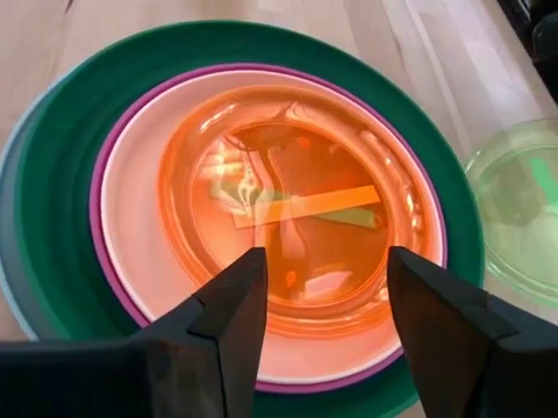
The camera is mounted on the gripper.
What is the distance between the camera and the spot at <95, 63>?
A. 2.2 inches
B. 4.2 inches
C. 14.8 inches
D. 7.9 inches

D

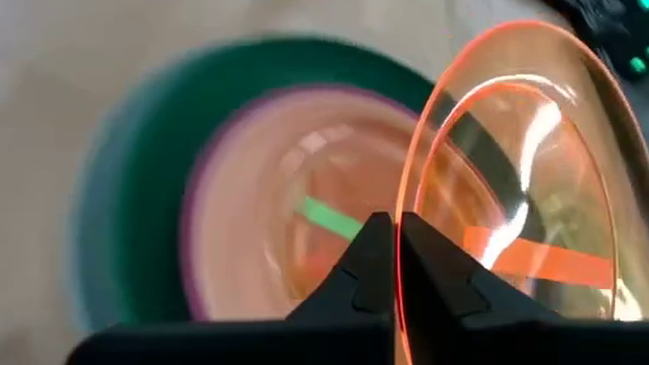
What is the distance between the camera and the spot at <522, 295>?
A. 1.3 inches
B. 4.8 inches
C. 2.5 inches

C

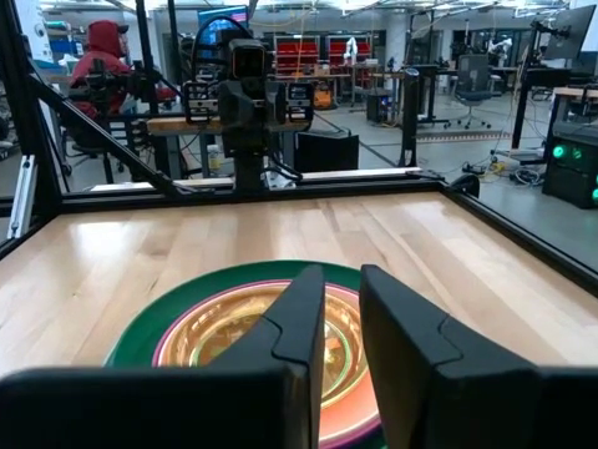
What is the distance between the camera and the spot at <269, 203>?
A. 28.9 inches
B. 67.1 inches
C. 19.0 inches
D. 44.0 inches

A

